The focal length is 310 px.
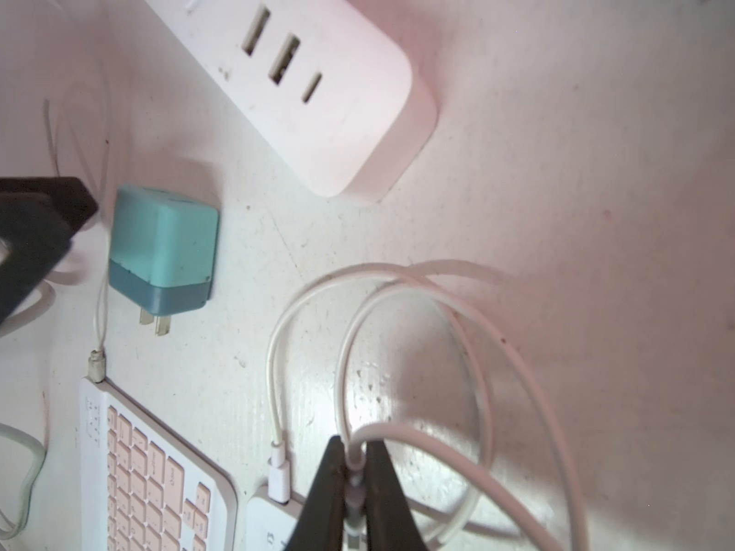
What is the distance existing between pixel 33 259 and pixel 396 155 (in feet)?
0.40

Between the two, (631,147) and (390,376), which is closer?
(631,147)

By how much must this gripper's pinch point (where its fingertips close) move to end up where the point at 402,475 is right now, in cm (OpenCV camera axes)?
(1.5, 1.8, 1.9)

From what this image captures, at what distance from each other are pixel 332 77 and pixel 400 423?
106 mm

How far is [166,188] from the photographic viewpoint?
0.505 ft

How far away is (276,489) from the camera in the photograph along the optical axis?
138 millimetres

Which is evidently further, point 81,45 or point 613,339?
point 81,45

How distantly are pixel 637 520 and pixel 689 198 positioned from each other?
7.9 centimetres

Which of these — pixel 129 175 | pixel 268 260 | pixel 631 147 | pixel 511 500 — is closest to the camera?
pixel 631 147

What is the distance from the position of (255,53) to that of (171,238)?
0.07m

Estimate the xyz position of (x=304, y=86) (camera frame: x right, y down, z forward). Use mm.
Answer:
(-18, -49, 85)

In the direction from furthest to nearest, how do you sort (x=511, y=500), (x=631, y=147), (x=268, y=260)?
(x=268, y=260)
(x=511, y=500)
(x=631, y=147)

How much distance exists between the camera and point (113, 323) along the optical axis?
0.634ft

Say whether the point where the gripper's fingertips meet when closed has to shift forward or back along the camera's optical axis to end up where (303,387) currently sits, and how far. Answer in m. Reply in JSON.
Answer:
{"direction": "forward", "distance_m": 0.035}

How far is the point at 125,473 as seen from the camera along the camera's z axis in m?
0.20

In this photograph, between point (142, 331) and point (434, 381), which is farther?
point (142, 331)

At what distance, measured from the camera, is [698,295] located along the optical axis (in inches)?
2.93

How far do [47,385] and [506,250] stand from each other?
1.191 ft

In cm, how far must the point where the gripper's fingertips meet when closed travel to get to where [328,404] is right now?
3.4

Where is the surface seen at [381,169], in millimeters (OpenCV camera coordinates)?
(4, -28, 89)

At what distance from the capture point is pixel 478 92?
0.288 ft

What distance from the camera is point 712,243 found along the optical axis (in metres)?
0.07

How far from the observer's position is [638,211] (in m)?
0.08

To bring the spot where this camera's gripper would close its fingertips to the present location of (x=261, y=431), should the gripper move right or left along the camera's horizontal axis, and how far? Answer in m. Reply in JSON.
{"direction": "left", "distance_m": 0.048}

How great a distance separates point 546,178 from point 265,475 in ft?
0.53

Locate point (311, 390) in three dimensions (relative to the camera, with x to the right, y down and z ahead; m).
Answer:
(-0.024, 0.045, 0.128)

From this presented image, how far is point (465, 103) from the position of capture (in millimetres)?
89
